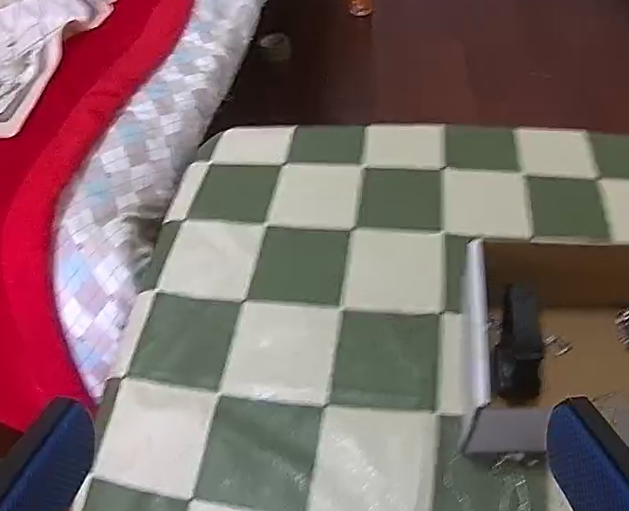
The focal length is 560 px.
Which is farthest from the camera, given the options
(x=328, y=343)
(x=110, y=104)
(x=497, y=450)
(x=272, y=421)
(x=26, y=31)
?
(x=26, y=31)

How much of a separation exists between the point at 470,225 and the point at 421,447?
19.7 cm

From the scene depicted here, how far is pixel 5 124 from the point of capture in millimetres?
519

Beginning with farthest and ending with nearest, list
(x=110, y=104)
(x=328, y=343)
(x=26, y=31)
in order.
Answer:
1. (x=26, y=31)
2. (x=110, y=104)
3. (x=328, y=343)

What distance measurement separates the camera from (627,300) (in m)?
0.37

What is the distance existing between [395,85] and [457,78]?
0.552 feet

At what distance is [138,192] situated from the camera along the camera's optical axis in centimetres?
53.2

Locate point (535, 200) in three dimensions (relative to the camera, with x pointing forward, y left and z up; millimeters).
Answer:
(461, -195, 47)

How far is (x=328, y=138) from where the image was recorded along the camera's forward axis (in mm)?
543

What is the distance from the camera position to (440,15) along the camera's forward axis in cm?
160.2

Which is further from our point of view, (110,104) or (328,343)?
(110,104)

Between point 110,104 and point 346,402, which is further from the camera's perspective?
point 110,104

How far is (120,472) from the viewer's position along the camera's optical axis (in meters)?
0.34

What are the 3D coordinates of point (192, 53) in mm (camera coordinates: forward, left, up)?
(690, 163, 267)

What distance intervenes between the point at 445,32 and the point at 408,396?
1.44 meters

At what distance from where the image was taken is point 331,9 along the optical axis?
168.1cm

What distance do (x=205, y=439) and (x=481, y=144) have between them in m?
0.37

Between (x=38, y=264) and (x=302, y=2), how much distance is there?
1573 mm

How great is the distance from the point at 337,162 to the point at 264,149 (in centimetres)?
7.7

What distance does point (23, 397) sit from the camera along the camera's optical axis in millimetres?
546

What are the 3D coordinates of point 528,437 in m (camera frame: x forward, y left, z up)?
(0.302, -0.128, -0.110)

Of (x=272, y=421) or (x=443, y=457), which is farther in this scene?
(x=272, y=421)

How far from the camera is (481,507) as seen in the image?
0.30 metres
